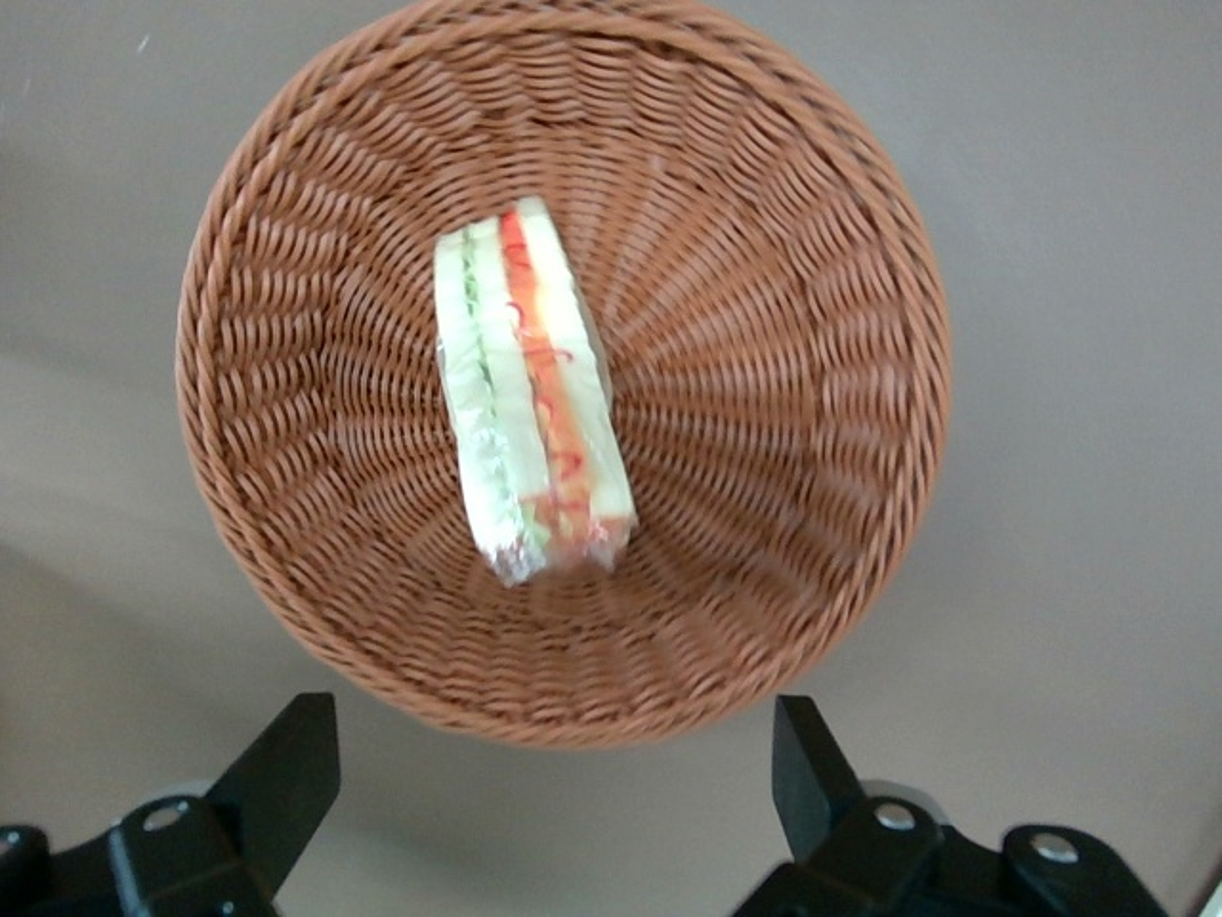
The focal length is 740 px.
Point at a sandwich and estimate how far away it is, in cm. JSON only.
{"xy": [531, 402], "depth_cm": 23.2}
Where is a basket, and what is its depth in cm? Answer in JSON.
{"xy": [802, 383], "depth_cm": 31.6}
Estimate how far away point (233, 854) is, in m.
0.102
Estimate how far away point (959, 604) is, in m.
0.349
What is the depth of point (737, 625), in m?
0.322
